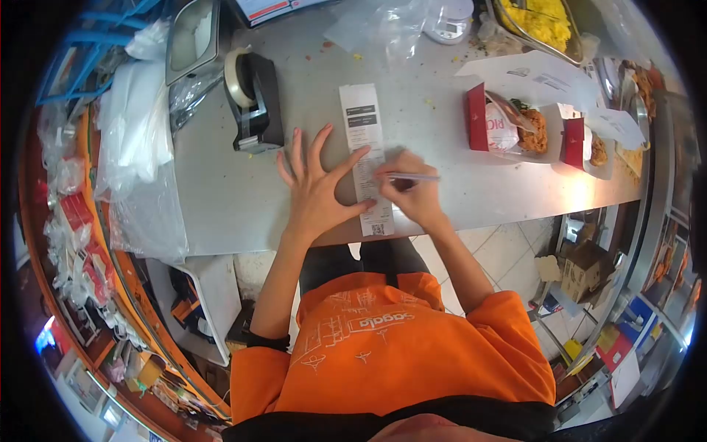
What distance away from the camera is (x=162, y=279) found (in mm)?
975

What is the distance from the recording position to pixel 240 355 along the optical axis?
28.2 centimetres

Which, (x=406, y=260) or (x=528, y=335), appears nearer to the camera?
(x=528, y=335)

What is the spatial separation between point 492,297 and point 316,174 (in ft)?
1.149

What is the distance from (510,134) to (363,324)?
0.362 m

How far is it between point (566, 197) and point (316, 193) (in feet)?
1.854

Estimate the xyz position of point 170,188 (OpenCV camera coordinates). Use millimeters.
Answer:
(-390, -69, 336)

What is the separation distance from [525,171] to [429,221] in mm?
253

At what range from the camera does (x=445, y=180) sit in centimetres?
36.3

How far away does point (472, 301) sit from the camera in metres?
0.348

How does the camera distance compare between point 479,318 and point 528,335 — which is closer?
point 528,335

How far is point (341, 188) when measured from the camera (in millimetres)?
369

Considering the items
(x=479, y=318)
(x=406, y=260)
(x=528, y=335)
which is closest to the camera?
(x=528, y=335)

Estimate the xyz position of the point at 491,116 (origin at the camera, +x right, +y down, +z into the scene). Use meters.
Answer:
(0.204, -0.166, 0.285)

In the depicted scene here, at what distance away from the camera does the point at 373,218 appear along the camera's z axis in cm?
38.1

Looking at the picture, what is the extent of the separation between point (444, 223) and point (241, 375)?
0.391m

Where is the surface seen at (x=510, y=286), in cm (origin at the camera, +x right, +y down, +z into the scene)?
(111.3, 48.5, 138.1)

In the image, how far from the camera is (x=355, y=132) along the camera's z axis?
336mm

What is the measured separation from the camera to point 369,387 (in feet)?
0.636

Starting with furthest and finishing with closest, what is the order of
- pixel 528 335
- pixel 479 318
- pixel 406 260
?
pixel 406 260 > pixel 479 318 > pixel 528 335

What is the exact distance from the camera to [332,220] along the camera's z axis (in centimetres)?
34.2

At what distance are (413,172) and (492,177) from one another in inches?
7.27
